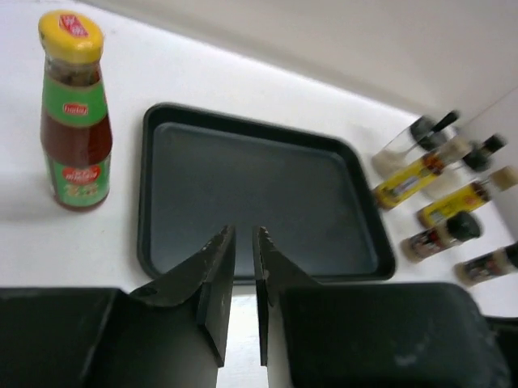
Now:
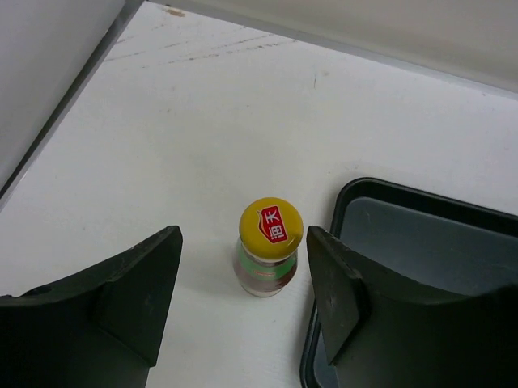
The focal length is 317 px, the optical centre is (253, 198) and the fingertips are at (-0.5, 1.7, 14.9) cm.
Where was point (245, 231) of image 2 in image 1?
[45, 26]
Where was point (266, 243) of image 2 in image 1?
[67, 38]
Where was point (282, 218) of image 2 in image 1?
[82, 23]
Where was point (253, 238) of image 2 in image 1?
[54, 32]
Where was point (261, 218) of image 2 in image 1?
[61, 20]
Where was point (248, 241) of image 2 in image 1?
[49, 35]
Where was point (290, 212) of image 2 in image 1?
[89, 23]
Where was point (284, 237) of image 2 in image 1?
[85, 34]
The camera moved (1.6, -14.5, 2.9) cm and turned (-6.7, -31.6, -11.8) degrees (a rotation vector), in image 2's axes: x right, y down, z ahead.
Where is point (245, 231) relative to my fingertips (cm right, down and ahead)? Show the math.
Same point in image 1: (45, 26)
Lens distortion: small
Without the rotation = (45, 26) rotated by (6.7, 31.6, 11.8) degrees = (274, -15)
Disparity in y = -15 - 231 = -246 px
Pixels from centre = -15 - 198 = -213 px
Depth = (focal length * move down - pixels from centre * move ahead) / disparity = (317 * (-14.5) - (-213) * 2.9) / (-246) = (-4596.5 - (-617.7)) / (-246) = -3978.8 / (-246) = 16.2 cm
Right of the camera = (x - centre x) * depth / focal length = (245 - 253) * 16.2 / 317 = -0.4 cm
Down from the camera = (y - centre y) * depth / focal length = (231 - 198) * 16.2 / 317 = 1.7 cm
From the fingertips = (right, down, depth) - fingertips = (-0.4, 1.7, 16.2) - (-0.5, 1.7, 14.9) = (0.1, 0.0, 1.3) cm
Between the fingers? maybe
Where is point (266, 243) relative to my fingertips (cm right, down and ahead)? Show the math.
Same point in image 1: (67, 38)
Lens distortion: small
Without the rotation = (67, 38) rotated by (6.7, 31.6, 11.8) degrees = (290, -5)
Disparity in y = -5 - 243 = -248 px
Pixels from centre = -5 - 198 = -203 px
Depth = (focal length * move down - pixels from centre * move ahead) / disparity = (317 * (-14.5) - (-203) * 2.9) / (-248) = (-4596.5 - (-588.7)) / (-248) = -4007.8 / (-248) = 16.2 cm
Right of the camera = (x - centre x) * depth / focal length = (266 - 253) * 16.2 / 317 = 0.7 cm
Down from the camera = (y - centre y) * depth / focal length = (243 - 198) * 16.2 / 317 = 2.3 cm
From the fingertips = (right, down, depth) - fingertips = (0.7, 2.3, 16.2) - (-0.5, 1.7, 14.9) = (1.2, 0.6, 1.3) cm
Between the fingers? maybe
